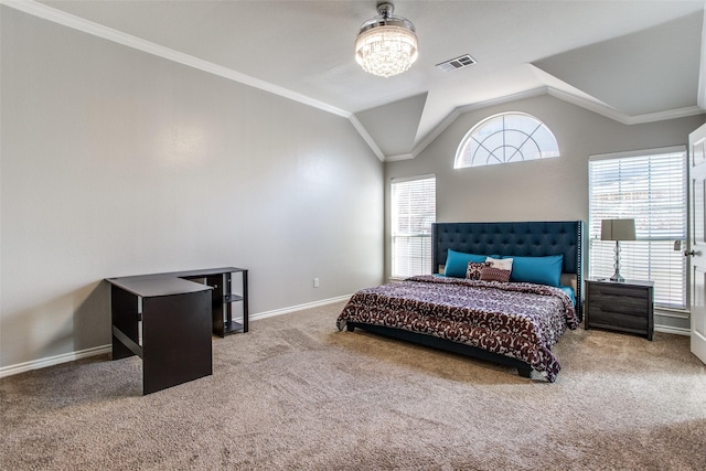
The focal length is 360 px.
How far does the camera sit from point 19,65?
277 cm

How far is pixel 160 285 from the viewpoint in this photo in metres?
2.88

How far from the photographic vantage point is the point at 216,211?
398cm

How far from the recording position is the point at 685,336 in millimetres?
3637

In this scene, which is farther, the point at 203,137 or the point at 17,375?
the point at 203,137

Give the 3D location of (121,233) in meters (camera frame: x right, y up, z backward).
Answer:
(-2.10, 0.02, -3.30)

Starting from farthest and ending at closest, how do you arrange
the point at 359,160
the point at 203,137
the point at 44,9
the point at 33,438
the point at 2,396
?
1. the point at 359,160
2. the point at 203,137
3. the point at 44,9
4. the point at 2,396
5. the point at 33,438

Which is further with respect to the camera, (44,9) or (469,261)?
(469,261)

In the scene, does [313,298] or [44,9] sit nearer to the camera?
[44,9]

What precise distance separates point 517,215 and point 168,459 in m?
4.46

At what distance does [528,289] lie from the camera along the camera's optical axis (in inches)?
147

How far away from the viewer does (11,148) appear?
108 inches

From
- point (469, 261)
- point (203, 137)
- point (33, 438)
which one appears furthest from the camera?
point (469, 261)

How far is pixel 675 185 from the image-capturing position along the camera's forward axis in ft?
12.3

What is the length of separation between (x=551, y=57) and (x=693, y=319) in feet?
8.91

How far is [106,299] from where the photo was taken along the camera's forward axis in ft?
10.6

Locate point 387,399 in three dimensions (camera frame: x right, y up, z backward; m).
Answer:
(0.23, -1.09, -2.40)

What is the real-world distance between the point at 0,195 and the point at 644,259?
5931 mm

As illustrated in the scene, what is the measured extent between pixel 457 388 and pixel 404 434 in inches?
27.7

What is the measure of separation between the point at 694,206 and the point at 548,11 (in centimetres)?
206

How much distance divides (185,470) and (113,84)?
319 cm

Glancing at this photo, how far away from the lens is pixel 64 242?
9.82ft

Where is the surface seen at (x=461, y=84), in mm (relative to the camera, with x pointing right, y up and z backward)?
(1289, 1792, -4297)
